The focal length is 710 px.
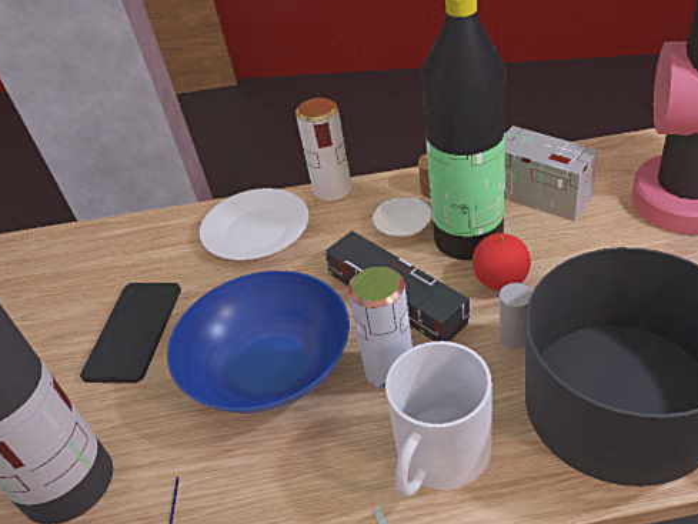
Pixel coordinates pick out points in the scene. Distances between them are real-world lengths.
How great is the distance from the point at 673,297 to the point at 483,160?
0.244 m

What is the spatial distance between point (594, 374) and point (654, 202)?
263 millimetres

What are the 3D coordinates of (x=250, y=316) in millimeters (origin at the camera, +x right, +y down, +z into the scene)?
(-110, 62, 820)

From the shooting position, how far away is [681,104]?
73.8 centimetres

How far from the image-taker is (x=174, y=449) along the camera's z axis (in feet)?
2.375

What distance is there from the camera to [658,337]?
725 mm

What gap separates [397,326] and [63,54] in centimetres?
147.4

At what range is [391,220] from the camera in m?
0.928

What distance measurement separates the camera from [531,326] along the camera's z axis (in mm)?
668

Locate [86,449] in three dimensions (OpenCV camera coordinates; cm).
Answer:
(-23.7, 17.1, 66.8)

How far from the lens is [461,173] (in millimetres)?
771

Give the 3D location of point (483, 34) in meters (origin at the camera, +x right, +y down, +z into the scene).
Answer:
(0.134, -0.224, 0.696)

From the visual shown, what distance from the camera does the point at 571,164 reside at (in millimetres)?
846

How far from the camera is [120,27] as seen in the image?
178.5cm

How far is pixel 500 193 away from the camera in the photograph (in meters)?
0.811
